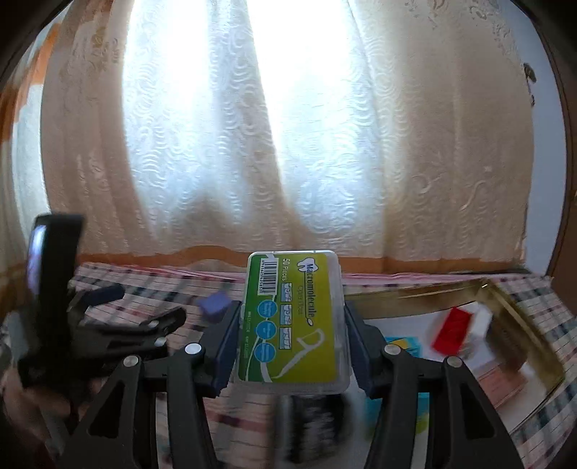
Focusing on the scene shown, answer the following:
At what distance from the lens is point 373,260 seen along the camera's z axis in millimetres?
333

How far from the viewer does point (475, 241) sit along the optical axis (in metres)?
0.282

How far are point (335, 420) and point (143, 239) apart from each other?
43.5cm

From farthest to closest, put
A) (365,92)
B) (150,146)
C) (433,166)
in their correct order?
(150,146) → (433,166) → (365,92)

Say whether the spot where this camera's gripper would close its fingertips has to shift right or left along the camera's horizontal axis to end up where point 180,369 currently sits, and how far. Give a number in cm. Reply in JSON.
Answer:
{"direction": "left", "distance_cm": 3.9}

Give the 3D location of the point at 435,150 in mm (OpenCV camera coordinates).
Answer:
(199, -135, 235)

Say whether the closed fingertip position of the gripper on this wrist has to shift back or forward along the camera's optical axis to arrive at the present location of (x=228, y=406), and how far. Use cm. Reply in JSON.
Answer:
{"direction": "forward", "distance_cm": 3.0}

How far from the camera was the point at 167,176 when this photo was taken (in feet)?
1.056

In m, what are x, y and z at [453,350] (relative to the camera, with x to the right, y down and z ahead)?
(0.165, 0.104, 0.163)

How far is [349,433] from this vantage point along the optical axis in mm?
105

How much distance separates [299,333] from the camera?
0.310ft

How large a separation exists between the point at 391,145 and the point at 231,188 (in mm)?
236

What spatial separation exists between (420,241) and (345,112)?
21.9 centimetres

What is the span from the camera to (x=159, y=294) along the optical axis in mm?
320

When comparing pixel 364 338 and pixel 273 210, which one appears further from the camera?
pixel 273 210

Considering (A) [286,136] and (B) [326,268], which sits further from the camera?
(A) [286,136]

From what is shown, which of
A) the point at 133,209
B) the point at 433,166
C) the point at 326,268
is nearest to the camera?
the point at 326,268

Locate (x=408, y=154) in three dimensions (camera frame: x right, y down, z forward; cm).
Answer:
(16.2, -12.9, 25.4)

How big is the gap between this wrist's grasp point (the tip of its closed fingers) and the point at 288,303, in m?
0.027

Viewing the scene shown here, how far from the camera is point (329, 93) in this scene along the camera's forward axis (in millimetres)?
220

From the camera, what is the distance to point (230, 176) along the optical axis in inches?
11.74

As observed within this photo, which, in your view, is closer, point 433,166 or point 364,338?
point 364,338

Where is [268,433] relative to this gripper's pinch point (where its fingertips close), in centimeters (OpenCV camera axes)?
(-2.0, 11.6, 0.6)

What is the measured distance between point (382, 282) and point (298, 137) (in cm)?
24.0

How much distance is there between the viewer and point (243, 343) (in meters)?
0.094

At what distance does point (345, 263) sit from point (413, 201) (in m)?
0.143

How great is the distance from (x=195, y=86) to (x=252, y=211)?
23.6cm
